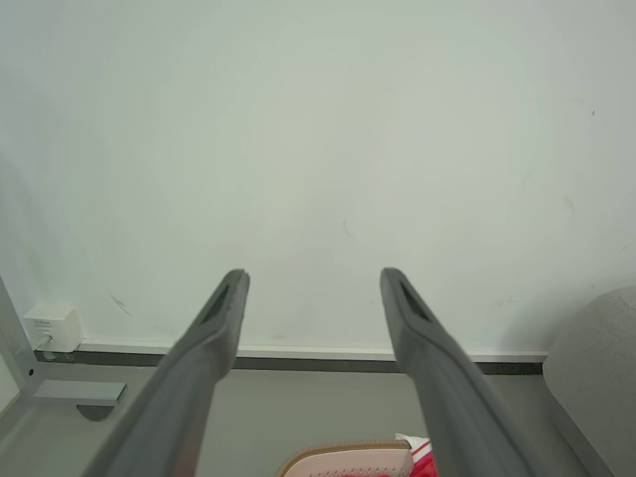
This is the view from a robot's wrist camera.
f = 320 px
Q: What is the depth value of the point at 371,197? Use metres. Just the number.
A: 0.604
Q: how far the point at 311,425 from the point at 61,332
Use metres. Just the number.
A: 0.561
Q: Of the point at 168,145 and the point at 284,285, which lies nearer to the camera?
A: point at 168,145
Q: From the viewpoint of this shot, is the point at 173,230 under 0.41 m away?
A: no
Q: Guess how far the point at 277,291 is from the lens. Use metres. Just the number.
A: 0.676
Q: what is distance between the point at 284,285 and the point at 277,291
Use metres. Just the number.
A: 0.021
